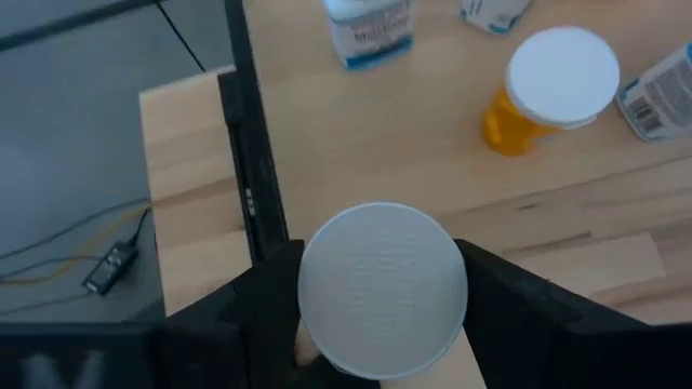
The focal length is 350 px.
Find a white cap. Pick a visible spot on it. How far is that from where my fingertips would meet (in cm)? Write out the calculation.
Where the fingertips would meet: at (381, 258), depth ≈ 11.0 cm
White cap: at (381, 291), depth ≈ 9.2 cm
Ahead = object depth - fingertip depth = 9.2 - 11.0 = -1.8 cm
Right of the fingertips ≈ -0.2 cm
Down from the fingertips ≈ 0.5 cm
Distance = √(ahead² + right² + down²) = √((-1.8)² + (-0.2)² + 0.5²) = 1.9 cm
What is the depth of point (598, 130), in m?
0.21
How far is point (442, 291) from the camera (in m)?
0.09
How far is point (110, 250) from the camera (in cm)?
124.8
